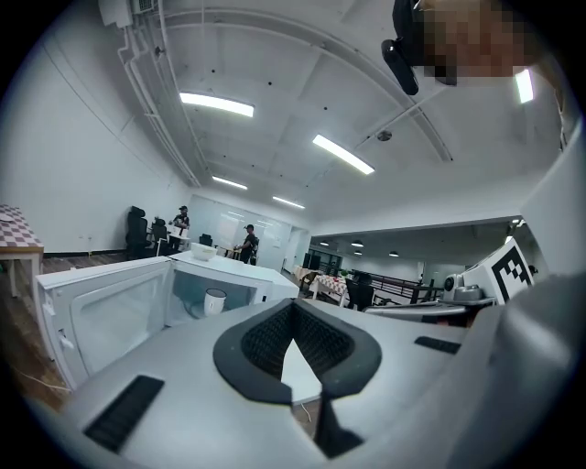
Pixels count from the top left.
point (318, 251) camera depth ... 581 centimetres
point (275, 131) depth ... 289 centimetres
point (220, 135) to point (275, 131) straight line ... 175 centimetres
point (237, 151) depth ... 398 centimetres
range to point (235, 304) ... 58 centimetres
point (207, 226) vs point (220, 135) nearer ... point (220, 135)
point (266, 146) camera range ... 349 centimetres
point (318, 251) / point (235, 304) distance ... 544 centimetres
